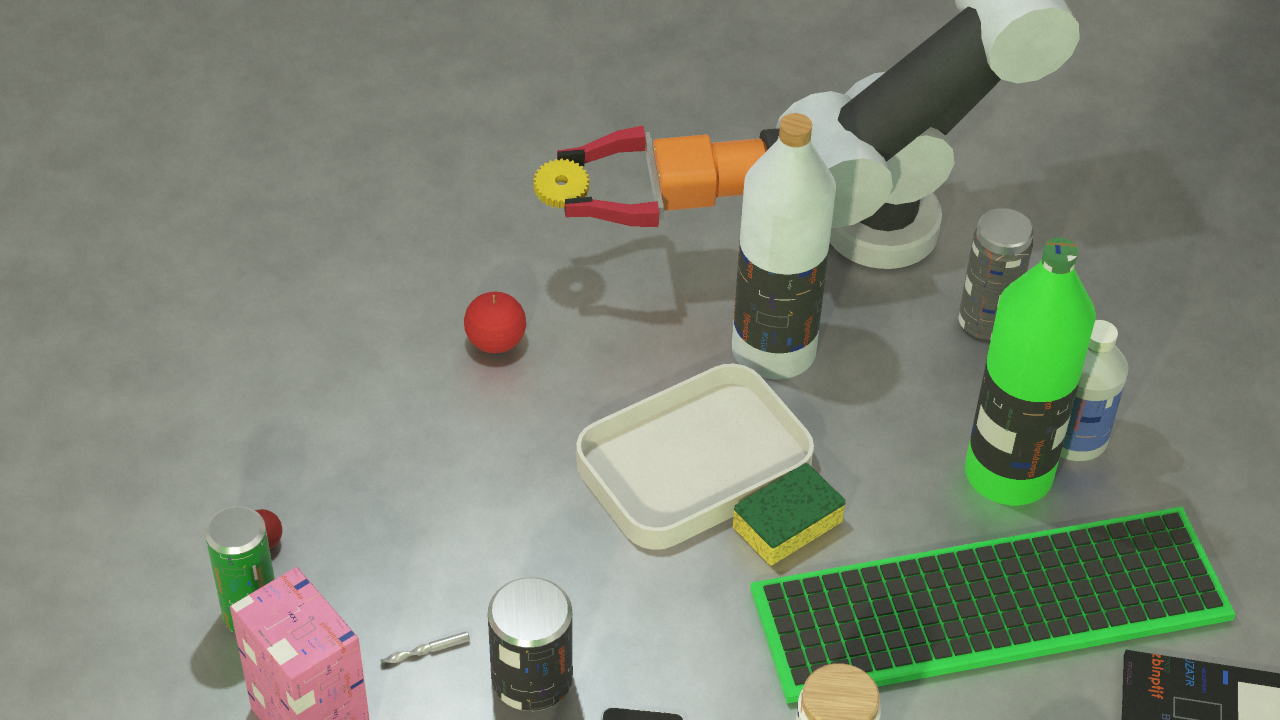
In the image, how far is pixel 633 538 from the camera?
81.83 inches

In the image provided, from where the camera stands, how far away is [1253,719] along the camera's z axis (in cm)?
195.4

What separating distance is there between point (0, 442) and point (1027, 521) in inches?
39.86

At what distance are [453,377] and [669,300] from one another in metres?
0.25

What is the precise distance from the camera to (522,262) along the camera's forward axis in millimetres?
2330

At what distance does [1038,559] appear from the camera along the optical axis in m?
2.06

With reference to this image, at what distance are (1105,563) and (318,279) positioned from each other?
0.87m

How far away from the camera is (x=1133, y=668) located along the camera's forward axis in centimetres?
198.8

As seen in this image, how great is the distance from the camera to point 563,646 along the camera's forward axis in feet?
6.24

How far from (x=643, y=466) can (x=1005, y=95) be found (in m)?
0.70

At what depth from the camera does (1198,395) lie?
2224 millimetres

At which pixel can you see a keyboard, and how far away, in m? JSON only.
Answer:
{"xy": [992, 601], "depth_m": 2.026}

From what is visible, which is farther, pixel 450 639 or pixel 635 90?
pixel 635 90

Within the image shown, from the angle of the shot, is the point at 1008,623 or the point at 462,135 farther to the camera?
the point at 462,135

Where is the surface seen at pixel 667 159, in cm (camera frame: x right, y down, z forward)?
(2.8, -20.2, 218.5)

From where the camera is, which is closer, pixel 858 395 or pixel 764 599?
pixel 764 599

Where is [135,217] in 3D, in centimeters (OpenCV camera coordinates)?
(-54.9, -15.5, 236.4)

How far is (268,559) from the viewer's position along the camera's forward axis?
6.388ft
